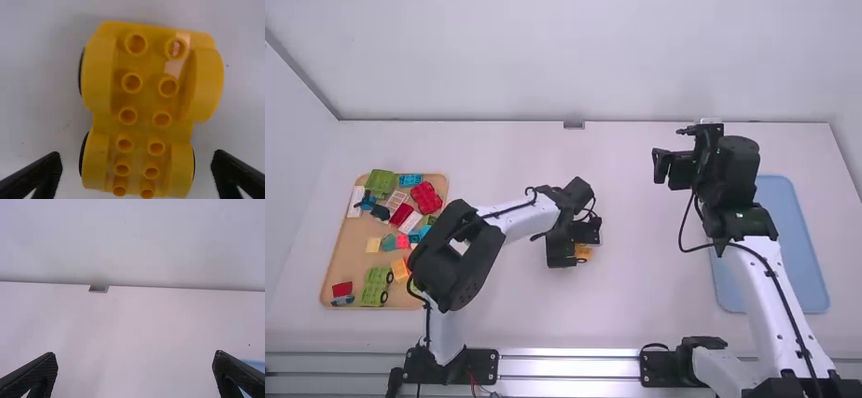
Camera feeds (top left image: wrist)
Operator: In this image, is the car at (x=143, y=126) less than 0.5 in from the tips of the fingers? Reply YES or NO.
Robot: NO
